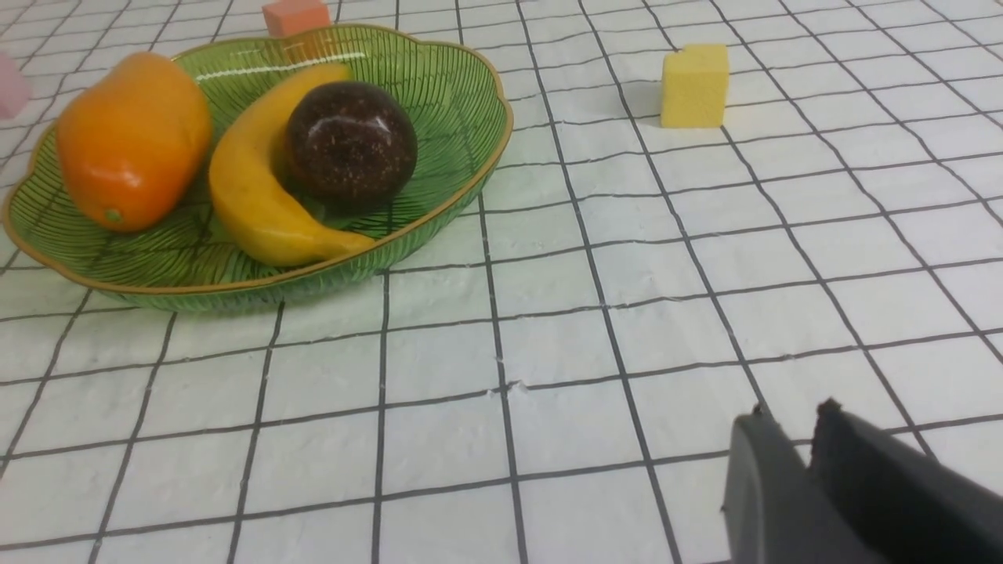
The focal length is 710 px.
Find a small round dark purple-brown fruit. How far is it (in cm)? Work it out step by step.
Pixel: (349, 128)
Edge pixels: (303, 98), (398, 193)
Apparent size = sqrt((398 - 303)**2 + (193 - 98)**2) = 134 px
Physical size ~ 6.2 cm
Depth = focal length * physical size / apparent size = 710 * 6.2 / 134 = 32.9 cm
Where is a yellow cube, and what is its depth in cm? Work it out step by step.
Pixel: (694, 67)
Edge pixels: (693, 128), (697, 44)
Apparent size = sqrt((697 - 693)**2 + (128 - 44)**2) = 84 px
Physical size ~ 4.7 cm
Depth = focal length * physical size / apparent size = 710 * 4.7 / 84 = 39.7 cm
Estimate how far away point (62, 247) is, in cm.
33.9
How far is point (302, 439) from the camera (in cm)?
26.8
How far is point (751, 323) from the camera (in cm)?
29.5
